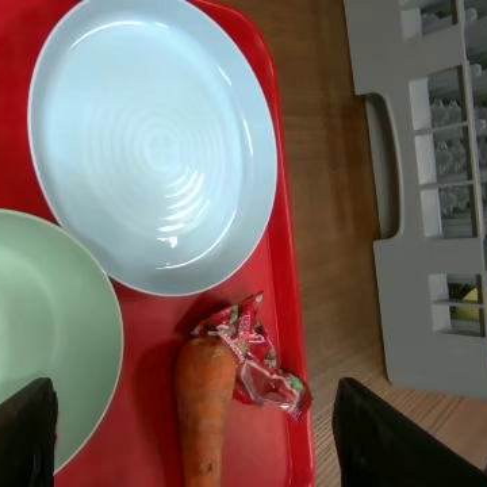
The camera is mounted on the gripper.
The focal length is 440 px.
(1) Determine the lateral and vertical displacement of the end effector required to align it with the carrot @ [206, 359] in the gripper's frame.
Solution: right by 0.5 cm, then down by 10.8 cm
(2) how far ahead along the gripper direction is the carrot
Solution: 13.9 cm
